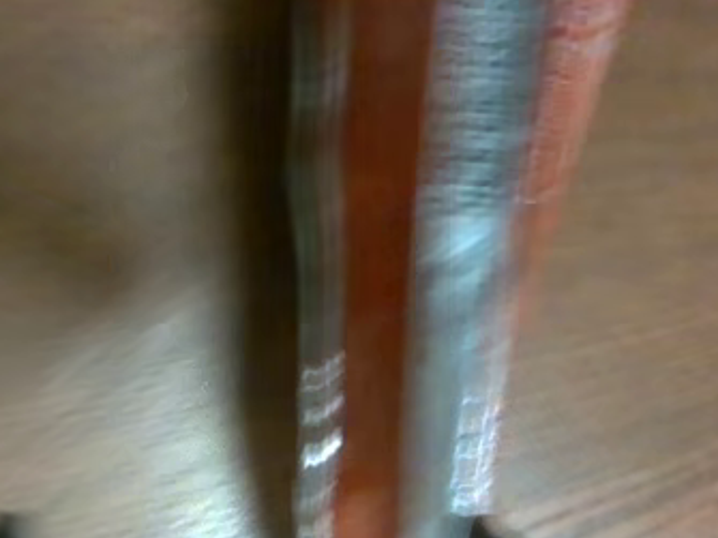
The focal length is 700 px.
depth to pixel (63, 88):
96 millimetres.
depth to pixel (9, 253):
95 millimetres.
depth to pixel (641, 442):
206 millimetres.
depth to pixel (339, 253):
114 millimetres.
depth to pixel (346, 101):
106 millimetres.
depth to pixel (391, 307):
116 millimetres.
